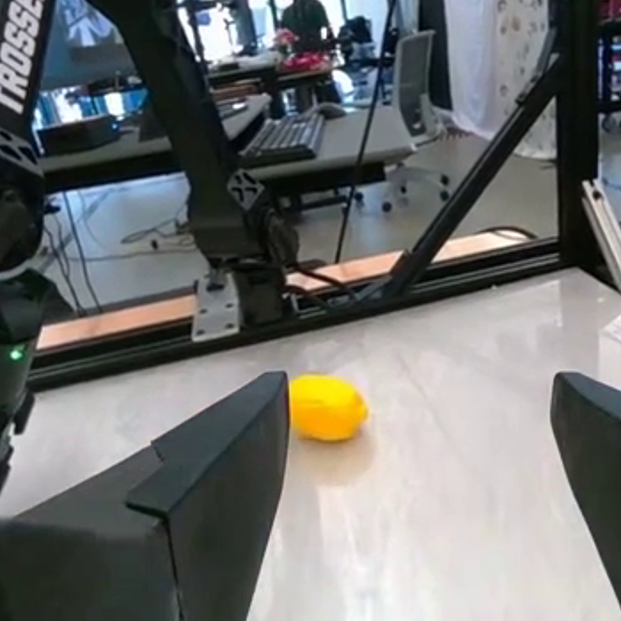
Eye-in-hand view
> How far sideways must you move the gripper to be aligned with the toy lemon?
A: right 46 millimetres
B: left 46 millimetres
B
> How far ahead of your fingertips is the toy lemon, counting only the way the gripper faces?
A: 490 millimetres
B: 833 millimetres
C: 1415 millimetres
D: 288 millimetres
D
